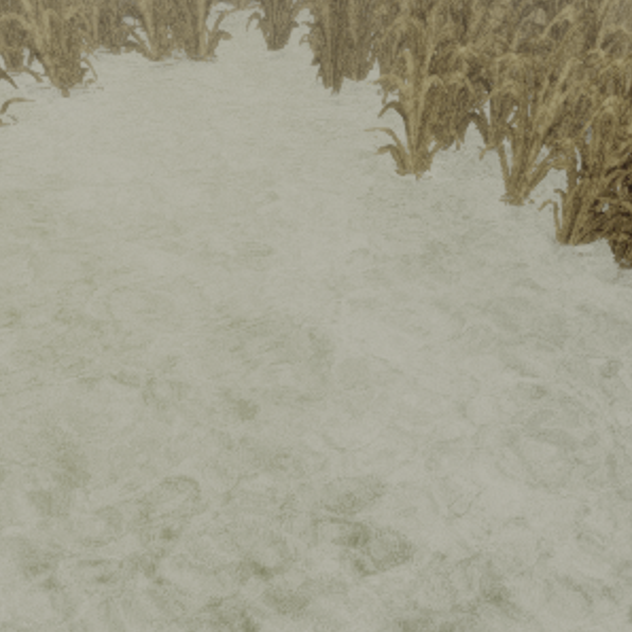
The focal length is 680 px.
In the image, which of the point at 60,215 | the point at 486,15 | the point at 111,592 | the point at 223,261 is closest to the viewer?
the point at 111,592

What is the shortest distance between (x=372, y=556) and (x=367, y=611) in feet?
1.16

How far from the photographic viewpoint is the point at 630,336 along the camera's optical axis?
5.59 meters

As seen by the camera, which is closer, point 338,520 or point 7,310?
point 338,520

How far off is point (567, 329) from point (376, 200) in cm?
252

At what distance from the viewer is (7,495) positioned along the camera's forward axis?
398 centimetres

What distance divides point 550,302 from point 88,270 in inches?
159

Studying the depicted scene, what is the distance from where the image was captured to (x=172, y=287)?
19.5 ft

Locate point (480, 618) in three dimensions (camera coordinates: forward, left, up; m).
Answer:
(3.59, -0.88, -1.64)

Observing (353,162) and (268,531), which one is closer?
(268,531)

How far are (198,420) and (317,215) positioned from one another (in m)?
3.02

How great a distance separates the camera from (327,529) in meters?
4.01

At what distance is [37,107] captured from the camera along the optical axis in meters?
9.04

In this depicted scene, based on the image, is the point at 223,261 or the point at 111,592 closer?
the point at 111,592

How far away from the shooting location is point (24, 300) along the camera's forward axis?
5.62 m

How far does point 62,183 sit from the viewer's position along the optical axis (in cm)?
739

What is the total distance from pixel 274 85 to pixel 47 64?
10.2 feet

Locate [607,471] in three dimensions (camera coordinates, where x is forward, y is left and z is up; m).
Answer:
(4.46, -1.86, -1.02)

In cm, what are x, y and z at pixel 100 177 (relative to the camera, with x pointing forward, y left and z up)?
(756, 241, 151)

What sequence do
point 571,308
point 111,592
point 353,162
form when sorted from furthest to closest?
1. point 353,162
2. point 571,308
3. point 111,592

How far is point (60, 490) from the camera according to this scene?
13.3ft

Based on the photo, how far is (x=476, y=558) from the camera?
3881 millimetres

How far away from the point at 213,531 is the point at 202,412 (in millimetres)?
1026
